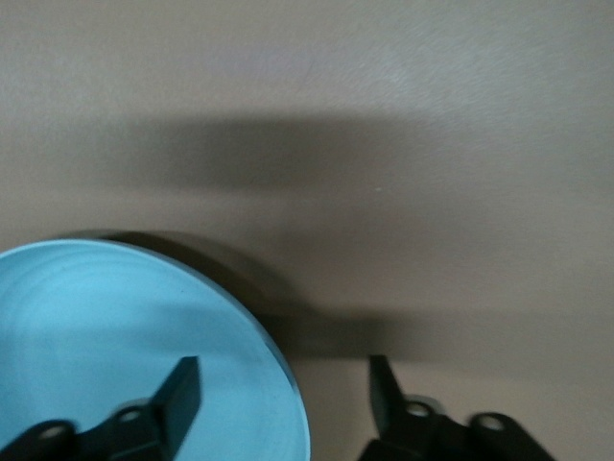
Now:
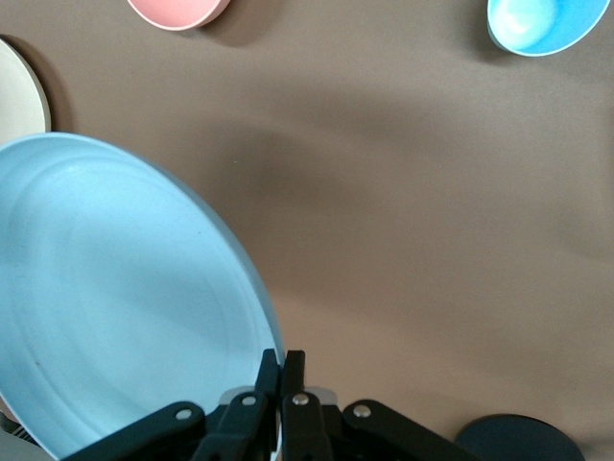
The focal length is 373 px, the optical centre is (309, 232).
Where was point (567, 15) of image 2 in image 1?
out of view
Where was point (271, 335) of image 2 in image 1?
moved
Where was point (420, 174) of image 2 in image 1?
[330, 221]
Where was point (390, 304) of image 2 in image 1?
out of view
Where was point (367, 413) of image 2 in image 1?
on the gripper
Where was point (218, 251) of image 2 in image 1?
moved
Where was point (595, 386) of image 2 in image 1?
out of view
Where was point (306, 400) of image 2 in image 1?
on the gripper
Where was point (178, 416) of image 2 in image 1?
on the gripper
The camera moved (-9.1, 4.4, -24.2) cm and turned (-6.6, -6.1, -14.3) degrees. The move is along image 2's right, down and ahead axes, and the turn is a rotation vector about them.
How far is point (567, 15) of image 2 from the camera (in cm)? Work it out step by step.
In image 1: out of view, so can't triangulate
Depth by eye ≈ 30.5 cm
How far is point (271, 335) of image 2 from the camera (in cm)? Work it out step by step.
In image 1: it moved, so can't triangulate
Depth by eye ≈ 15.7 cm
